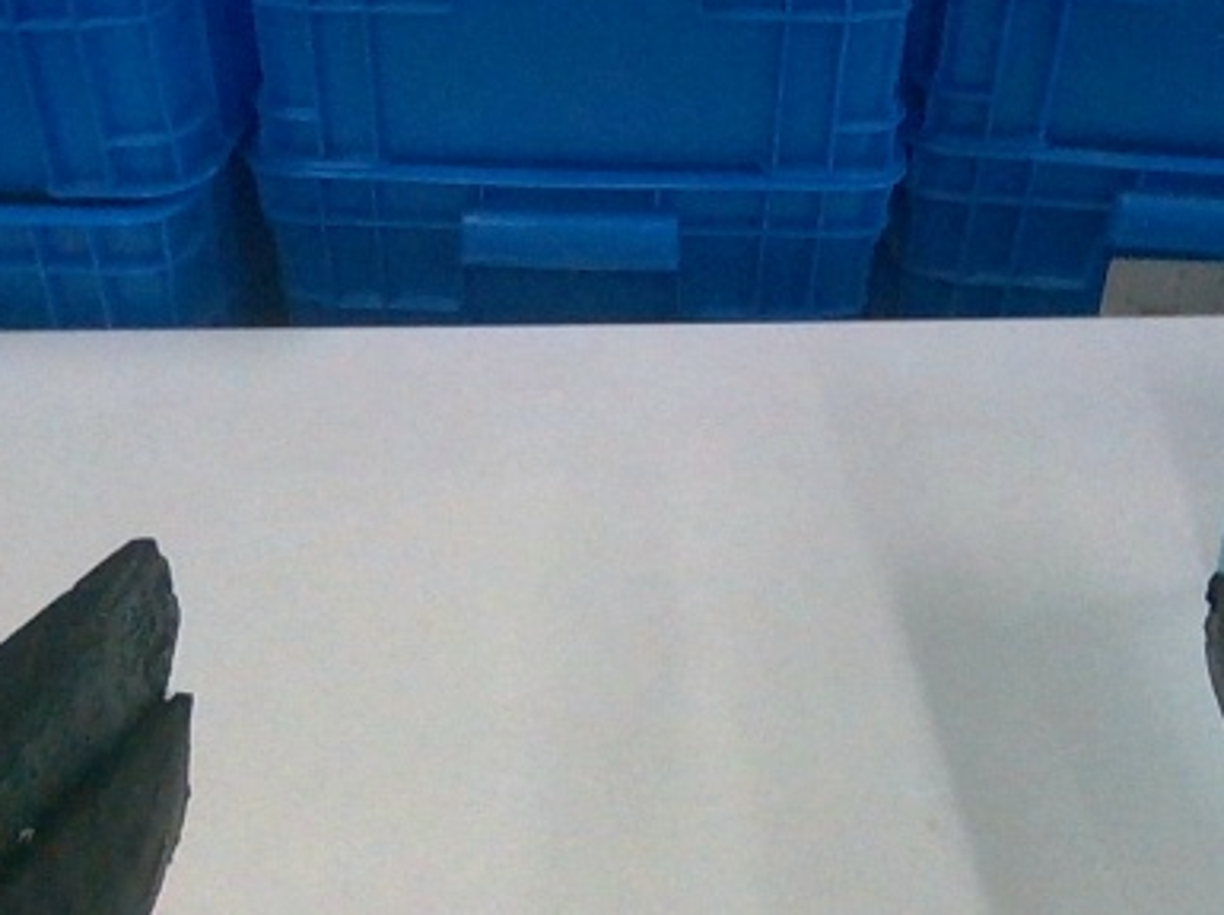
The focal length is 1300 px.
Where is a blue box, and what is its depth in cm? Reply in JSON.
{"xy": [383, 243], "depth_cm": 63.2}
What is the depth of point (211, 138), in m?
0.591
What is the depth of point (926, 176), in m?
0.652
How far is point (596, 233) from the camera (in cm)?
61.0
